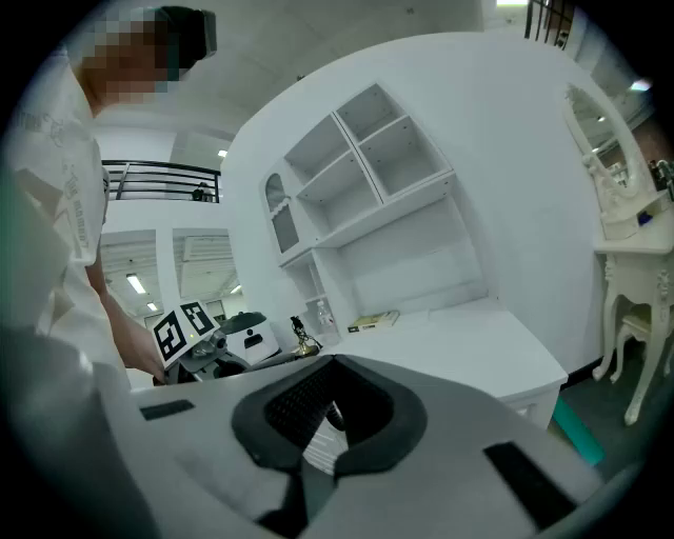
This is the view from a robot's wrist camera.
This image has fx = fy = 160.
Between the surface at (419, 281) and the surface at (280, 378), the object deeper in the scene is the surface at (419, 281).
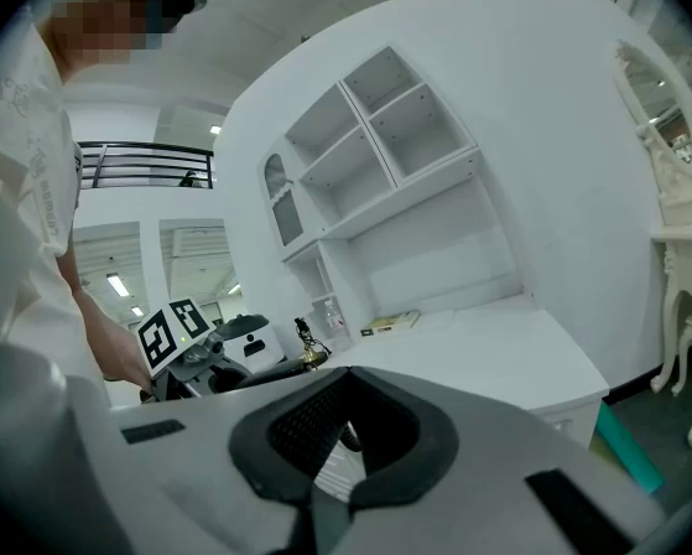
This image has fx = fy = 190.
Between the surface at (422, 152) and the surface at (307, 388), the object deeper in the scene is the surface at (422, 152).
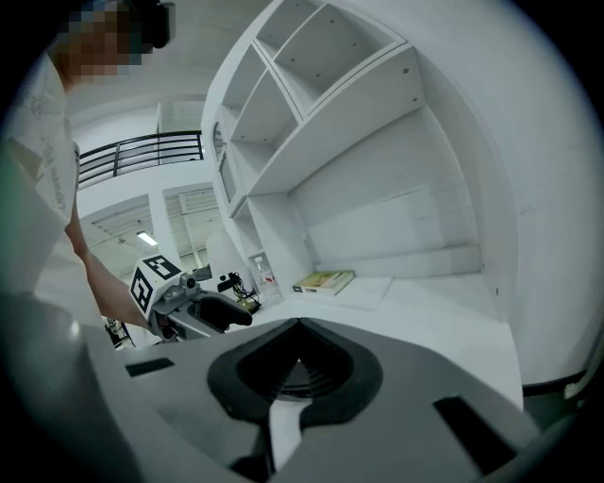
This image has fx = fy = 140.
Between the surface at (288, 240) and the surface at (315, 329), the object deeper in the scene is the surface at (288, 240).
